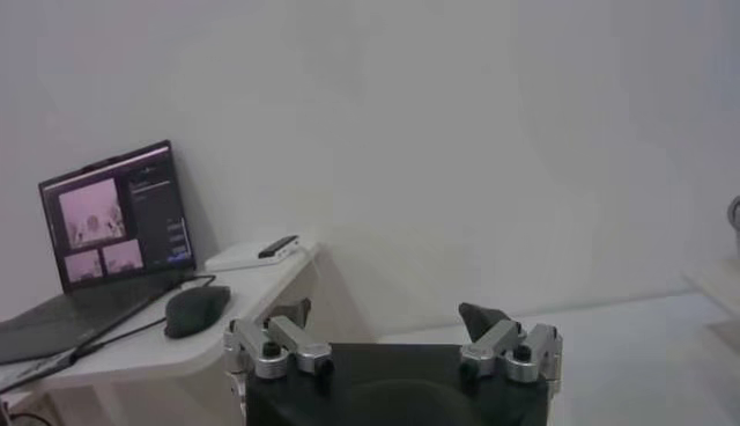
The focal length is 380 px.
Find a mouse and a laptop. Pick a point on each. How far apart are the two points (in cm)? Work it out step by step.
Mouse: at (195, 310), depth ≈ 44.2 cm
Laptop: at (111, 219), depth ≈ 75.6 cm
Difference across the image ≈ 33.3 cm
Depth difference = 75.6 − 44.2 = 31.4 cm
Straight-line distance = √(difference across the image² + depth difference²) = √(33.3² + 31.4²) = 45.8 cm
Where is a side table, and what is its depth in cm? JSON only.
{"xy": [139, 346], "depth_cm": 44.3}
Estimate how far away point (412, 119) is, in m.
0.60
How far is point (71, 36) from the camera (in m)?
0.71
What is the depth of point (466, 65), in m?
0.56
